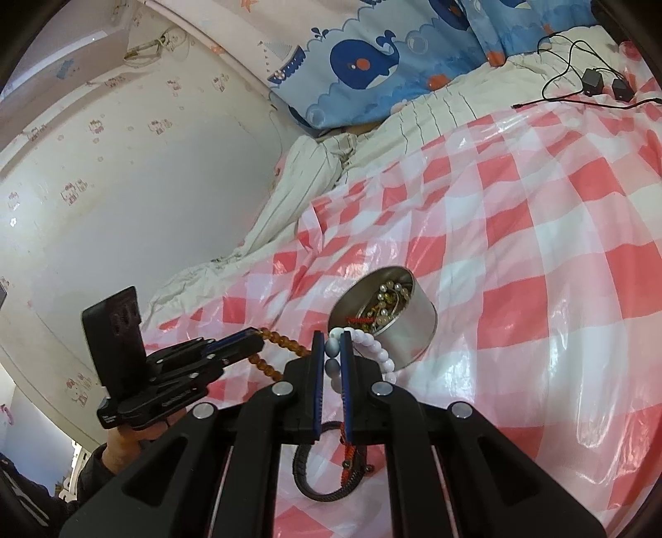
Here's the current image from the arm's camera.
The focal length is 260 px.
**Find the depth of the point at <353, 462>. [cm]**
15.8cm

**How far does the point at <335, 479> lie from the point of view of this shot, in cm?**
16.2cm

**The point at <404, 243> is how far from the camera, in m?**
0.316m

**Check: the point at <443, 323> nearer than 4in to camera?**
no

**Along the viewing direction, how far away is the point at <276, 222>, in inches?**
29.0in

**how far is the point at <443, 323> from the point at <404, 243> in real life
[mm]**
137mm

